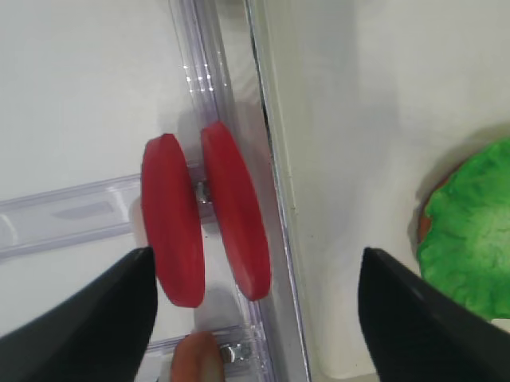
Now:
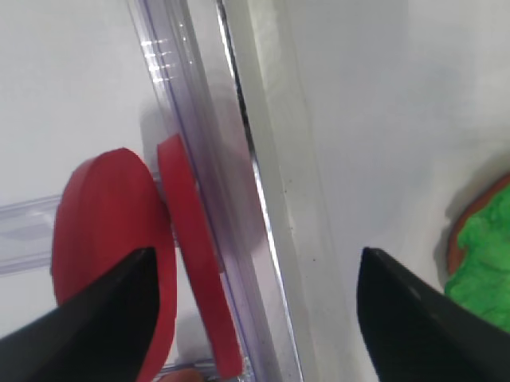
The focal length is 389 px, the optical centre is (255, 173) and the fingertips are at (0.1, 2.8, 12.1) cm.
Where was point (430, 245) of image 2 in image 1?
[404, 224]
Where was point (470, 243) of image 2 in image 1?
[434, 213]
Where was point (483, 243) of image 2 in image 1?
[444, 213]
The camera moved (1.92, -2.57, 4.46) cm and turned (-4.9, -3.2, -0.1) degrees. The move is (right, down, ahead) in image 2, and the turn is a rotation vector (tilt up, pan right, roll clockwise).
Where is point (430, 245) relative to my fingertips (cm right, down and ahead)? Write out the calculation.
Same point in image 1: (404, 224)
Lens distortion: small
Corrected for the turn = (404, 224) rotated by (4.9, 3.2, 0.1) degrees = (428, 192)
Shift in y = 192 - 245 = -53 px
Pixels from centre = 192 - 173 = 19 px
Depth = (focal length * move down - pixels from centre * move ahead) / shift = (389 * (-2.57) - 19 * 4.46) / (-53) = (-999.73 - 84.74) / (-53) = -1084.47 / (-53) = 20.5 cm
Right of the camera = (x - centre x) * depth / focal length = (430 - 255) * 20.5 / 389 = 9.2 cm
Down from the camera = (y - centre y) * depth / focal length = (245 - 173) * 20.5 / 389 = 3.8 cm
From the fingertips = (right, down, depth) - fingertips = (9.2, 3.8, 20.5) - (0.1, 2.8, 12.1) = (9.1, 1.0, 8.4) cm
Between the fingers? no
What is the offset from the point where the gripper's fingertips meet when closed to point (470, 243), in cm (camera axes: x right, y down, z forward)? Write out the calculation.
Same point in image 1: (434, 213)
Lens distortion: small
Corrected for the turn = (434, 213) rotated by (4.9, 3.2, 0.1) degrees = (460, 181)
Shift in y = 181 - 243 = -62 px
Pixels from centre = 181 - 173 = 8 px
Depth = (focal length * move down - pixels from centre * move ahead) / shift = (389 * (-2.57) - 8 * 4.46) / (-62) = (-999.73 - 35.68) / (-62) = -1035.41 / (-62) = 16.7 cm
Right of the camera = (x - centre x) * depth / focal length = (470 - 255) * 16.7 / 389 = 9.2 cm
Down from the camera = (y - centre y) * depth / focal length = (243 - 173) * 16.7 / 389 = 3.0 cm
From the fingertips = (right, down, depth) - fingertips = (9.2, 3.0, 16.7) - (0.1, 2.8, 12.1) = (9.1, 0.2, 4.6) cm
Between the fingers? no
